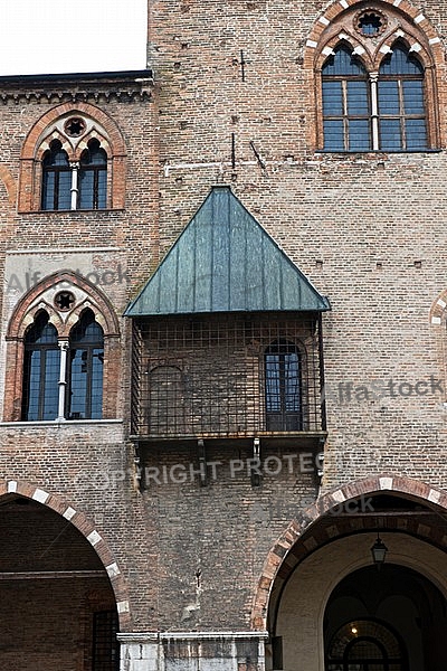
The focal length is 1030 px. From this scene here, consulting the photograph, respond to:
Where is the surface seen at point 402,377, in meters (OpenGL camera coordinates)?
(3.50, -0.82, -20.05)

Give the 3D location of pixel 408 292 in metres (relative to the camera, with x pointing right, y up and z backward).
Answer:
(3.71, 0.86, -20.62)

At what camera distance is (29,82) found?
2211 centimetres

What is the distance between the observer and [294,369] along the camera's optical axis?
20.2 metres

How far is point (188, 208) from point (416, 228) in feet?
15.5

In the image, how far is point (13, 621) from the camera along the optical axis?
21.9m

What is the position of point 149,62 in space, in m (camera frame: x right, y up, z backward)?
(-1.63, 5.98, -22.48)

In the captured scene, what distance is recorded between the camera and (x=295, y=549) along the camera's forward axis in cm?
2231

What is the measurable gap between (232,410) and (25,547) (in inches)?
221

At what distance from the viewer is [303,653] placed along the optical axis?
2231cm

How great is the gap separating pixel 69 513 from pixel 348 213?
825 cm

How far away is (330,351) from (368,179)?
12.7 ft

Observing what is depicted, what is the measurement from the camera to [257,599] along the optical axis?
18859 mm

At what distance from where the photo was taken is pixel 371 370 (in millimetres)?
20094

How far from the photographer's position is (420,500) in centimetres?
1952

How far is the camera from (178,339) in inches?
798

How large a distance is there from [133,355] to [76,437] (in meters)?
1.95

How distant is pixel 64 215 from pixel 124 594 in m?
7.87
